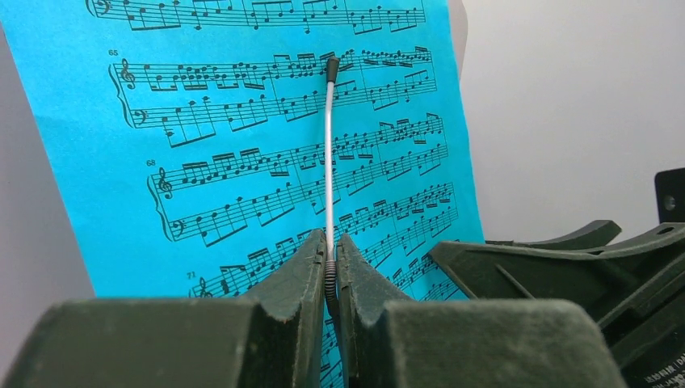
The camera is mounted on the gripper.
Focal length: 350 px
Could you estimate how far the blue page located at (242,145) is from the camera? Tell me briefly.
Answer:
Maybe 149 mm.
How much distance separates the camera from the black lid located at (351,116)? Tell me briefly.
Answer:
There isn't a black lid in this view.
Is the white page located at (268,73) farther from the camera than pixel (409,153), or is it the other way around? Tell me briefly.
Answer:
No white page in view, so I can't say.
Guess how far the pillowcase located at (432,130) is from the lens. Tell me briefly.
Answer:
This photo doesn't show any pillowcase.
